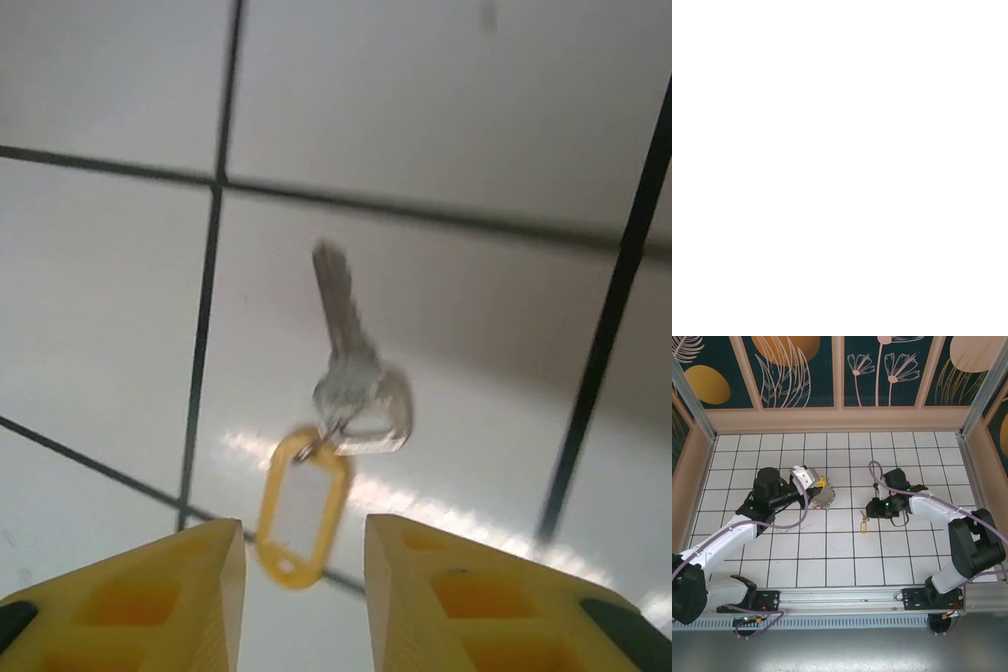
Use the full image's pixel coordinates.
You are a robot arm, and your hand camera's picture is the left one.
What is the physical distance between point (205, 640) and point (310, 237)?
0.329ft

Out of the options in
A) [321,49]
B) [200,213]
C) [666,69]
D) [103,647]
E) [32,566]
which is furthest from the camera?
[32,566]

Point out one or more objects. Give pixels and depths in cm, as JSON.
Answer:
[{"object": "keys", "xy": [347, 383], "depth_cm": 14.3}, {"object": "white floor tile", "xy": [85, 280], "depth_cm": 17.4}]

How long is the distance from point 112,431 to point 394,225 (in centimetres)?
11.6

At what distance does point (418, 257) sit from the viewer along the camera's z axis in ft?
0.43

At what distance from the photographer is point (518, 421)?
127 mm

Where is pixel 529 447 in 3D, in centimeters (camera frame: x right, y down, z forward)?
(4.3, 2.5, 12.7)

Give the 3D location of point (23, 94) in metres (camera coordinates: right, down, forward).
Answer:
(-0.102, -0.079, 0.173)

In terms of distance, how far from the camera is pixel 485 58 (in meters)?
0.12

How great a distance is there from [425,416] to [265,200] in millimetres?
68

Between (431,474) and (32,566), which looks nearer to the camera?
(431,474)

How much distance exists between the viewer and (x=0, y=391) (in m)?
0.20

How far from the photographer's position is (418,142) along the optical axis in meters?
0.13

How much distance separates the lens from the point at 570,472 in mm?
125

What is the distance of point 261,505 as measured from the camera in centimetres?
15.9

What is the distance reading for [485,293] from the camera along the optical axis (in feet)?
0.41

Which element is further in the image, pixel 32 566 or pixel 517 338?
pixel 32 566

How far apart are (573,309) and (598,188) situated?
2.5cm
